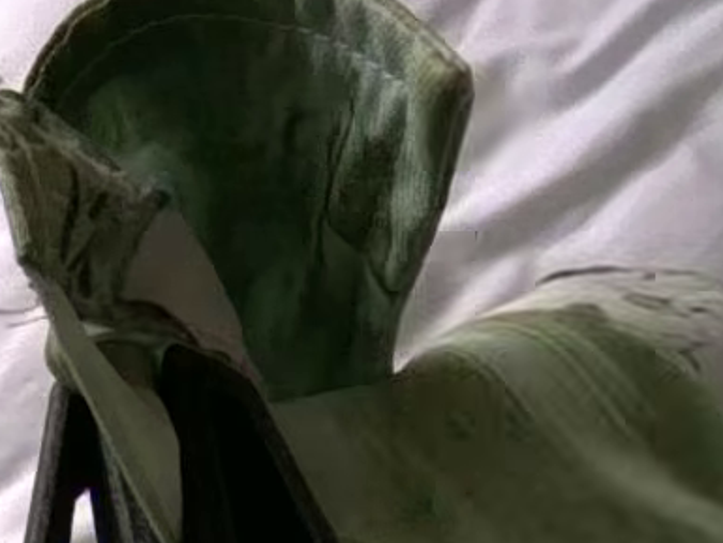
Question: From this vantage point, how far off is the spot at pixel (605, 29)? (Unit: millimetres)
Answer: approx. 586mm

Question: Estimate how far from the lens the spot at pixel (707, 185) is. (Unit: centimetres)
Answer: approx. 53.4cm

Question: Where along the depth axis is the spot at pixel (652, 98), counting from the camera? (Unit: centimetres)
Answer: approx. 56.0cm

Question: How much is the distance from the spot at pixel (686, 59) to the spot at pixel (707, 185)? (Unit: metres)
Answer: approx. 0.061m

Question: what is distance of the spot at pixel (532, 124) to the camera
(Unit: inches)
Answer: approx. 22.6in

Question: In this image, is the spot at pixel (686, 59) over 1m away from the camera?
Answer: no

